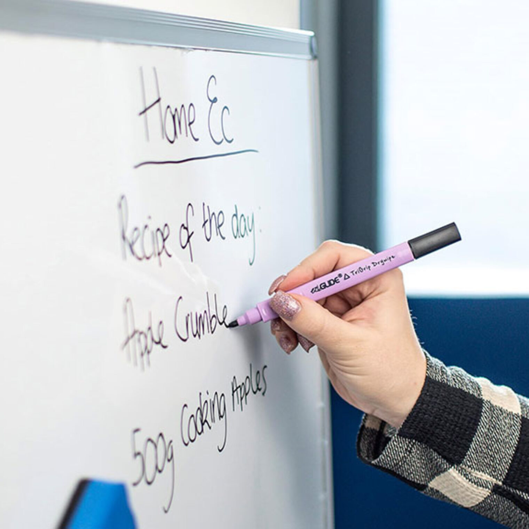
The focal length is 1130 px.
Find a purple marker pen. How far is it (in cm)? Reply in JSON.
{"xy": [360, 271], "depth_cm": 57.5}
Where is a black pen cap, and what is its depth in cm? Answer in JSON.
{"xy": [434, 240], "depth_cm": 56.7}
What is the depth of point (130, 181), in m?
0.48
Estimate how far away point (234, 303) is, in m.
0.56
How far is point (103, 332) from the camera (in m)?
0.47
